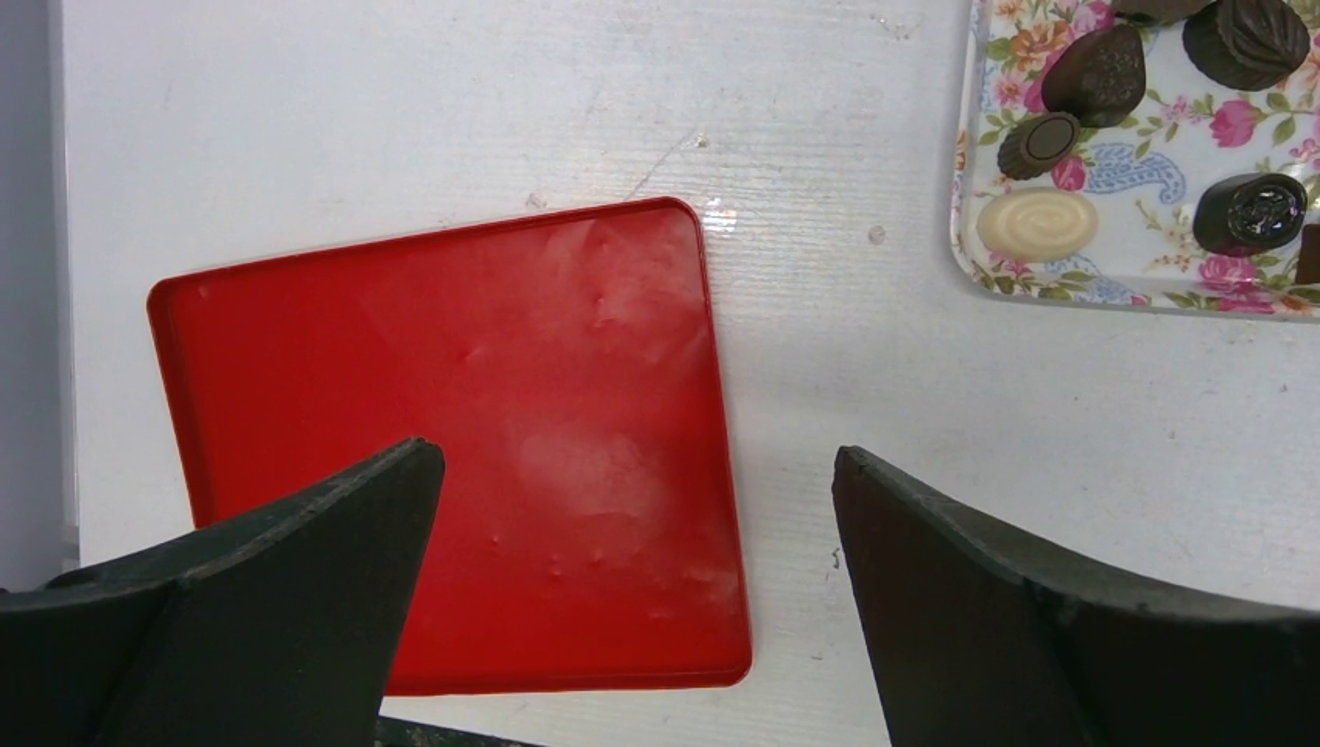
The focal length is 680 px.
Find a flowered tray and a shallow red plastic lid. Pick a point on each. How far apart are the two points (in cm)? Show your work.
Flowered tray: pixel (1202, 133), depth ≈ 23.4 cm
Shallow red plastic lid: pixel (502, 338), depth ≈ 28.6 cm
Gap across the image ≈ 26.7 cm
Depth gap = 28.6 - 23.4 = 5.2 cm
Straight-line distance = √(gap across the image² + depth gap²) = √(26.7² + 5.2²) = 27.2 cm
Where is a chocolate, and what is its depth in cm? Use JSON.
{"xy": [1093, 86], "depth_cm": 22.3}
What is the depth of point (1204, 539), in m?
0.25
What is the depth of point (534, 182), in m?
0.28
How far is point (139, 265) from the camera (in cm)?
31.0
